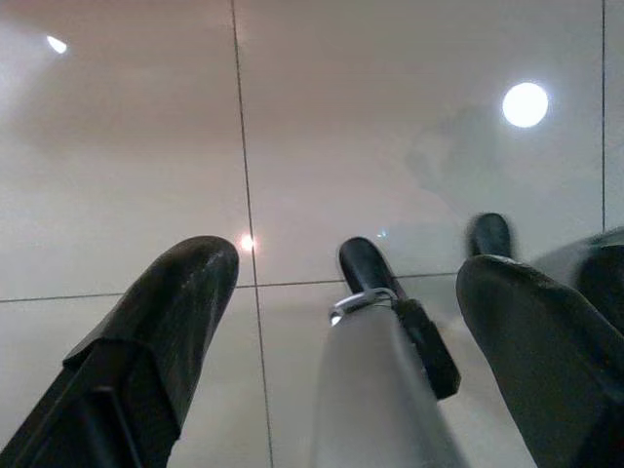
the surface at column 533, row 292 range from camera (centimetres) = 7.8
real distance the surface at column 318, row 228 to the surface at column 533, row 292 (centimetres) = 56.3
the surface at column 352, row 198 camera distance (centimetres) = 63.2
the surface at column 318, row 228 distance to camera (centimetres) = 63.9
the surface at column 367, row 166 depth (centimetres) = 62.5
real distance the surface at column 41, row 261 to the surface at column 358, row 260 (centimetres) = 52.2
the surface at column 41, row 261 depth (centimetres) = 64.6
